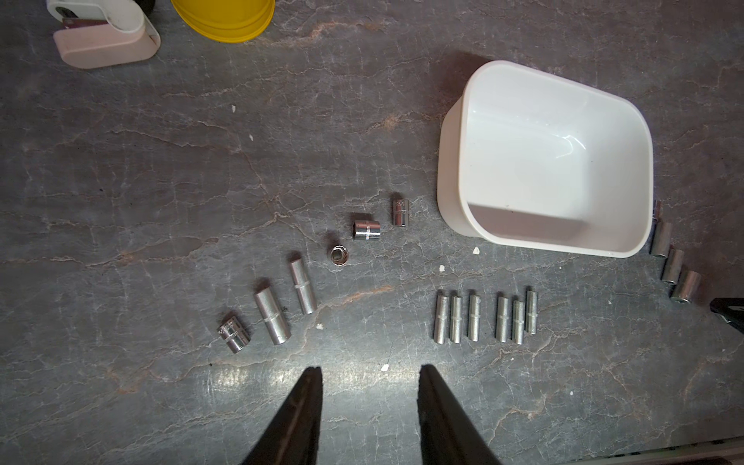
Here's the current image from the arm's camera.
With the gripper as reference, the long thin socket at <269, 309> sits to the left.
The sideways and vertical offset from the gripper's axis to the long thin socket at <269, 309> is 9 cm left and 7 cm down.
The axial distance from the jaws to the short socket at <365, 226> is 17 cm.
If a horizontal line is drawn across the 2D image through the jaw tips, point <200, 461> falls below it.
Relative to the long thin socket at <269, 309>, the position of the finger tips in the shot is lower.
